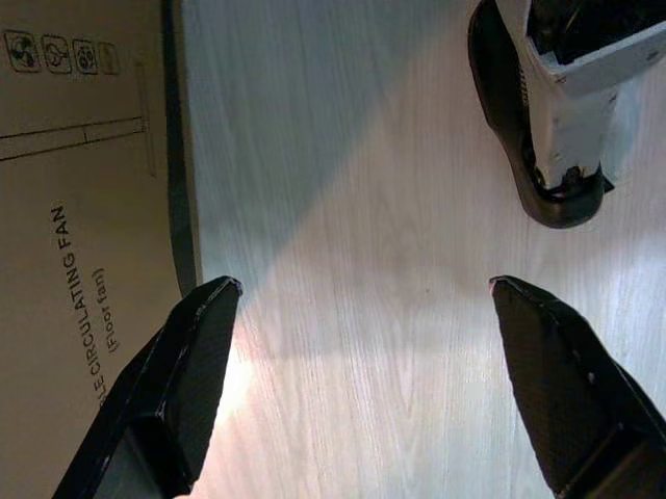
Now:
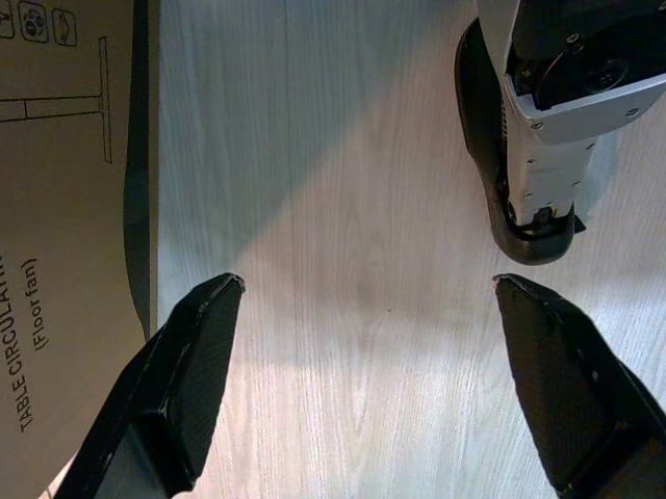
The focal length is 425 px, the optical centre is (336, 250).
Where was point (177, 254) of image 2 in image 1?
[220, 259]
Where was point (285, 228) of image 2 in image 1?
[319, 222]
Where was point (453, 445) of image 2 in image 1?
[504, 419]
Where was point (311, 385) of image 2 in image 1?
[358, 372]
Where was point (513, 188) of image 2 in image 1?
[540, 152]
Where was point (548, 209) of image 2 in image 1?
[576, 169]
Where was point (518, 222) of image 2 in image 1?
[547, 186]
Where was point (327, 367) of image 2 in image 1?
[372, 353]
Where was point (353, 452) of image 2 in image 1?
[406, 435]
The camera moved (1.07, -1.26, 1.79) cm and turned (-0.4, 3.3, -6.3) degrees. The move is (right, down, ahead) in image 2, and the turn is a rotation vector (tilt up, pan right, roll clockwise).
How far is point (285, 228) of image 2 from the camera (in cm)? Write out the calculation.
In image 1: (319, 222)
Lens distortion: small
With the camera's turn undone = (319, 222) rotated by (0.4, -3.3, 6.3) degrees = (298, 216)
Disparity in x = 298 − 285 = 13 px
Pixels from centre = 298 − 336 = -38 px
Depth = (focal length × move right − pixels from centre × move ahead) / disparity = (425 × 1.07 − (-38) × 1.79) / 13 = (454.75 − (-68.02)) / 13 = 522.77 / 13 = 40.2 cm
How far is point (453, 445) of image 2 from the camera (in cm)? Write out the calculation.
In image 1: (504, 419)
Lens distortion: small
With the camera's turn undone = (504, 419) rotated by (0.4, -3.3, 6.3) degrees = (457, 428)
Disparity in y = 428 − 445 = -17 px
Pixels from centre = 428 − 250 = 178 px
Depth = (focal length × move down − pixels from centre × move ahead) / disparity = (425 × (-1.26) − 178 × 1.79) / (-17) = (-535.5 − 318.62) / (-17) = -854.12 / (-17) = 50.2 cm
